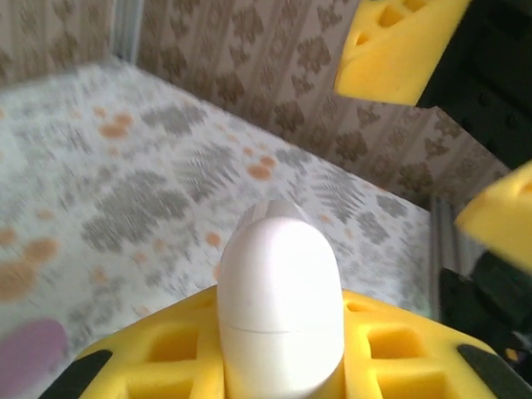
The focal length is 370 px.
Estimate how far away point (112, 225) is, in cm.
43.8
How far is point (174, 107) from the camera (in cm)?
69.3
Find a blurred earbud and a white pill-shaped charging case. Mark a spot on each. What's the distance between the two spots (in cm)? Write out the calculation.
Blurred earbud: pixel (22, 356), depth ≈ 28.3 cm
White pill-shaped charging case: pixel (278, 294), depth ≈ 5.6 cm
Offset across the image ≈ 23.2 cm
Depth offset = 28.3 - 5.6 = 22.7 cm
Straight-line distance = sqrt(offset across the image^2 + depth offset^2) = sqrt(23.2^2 + 22.7^2) = 32.5 cm
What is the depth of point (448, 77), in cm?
17.4
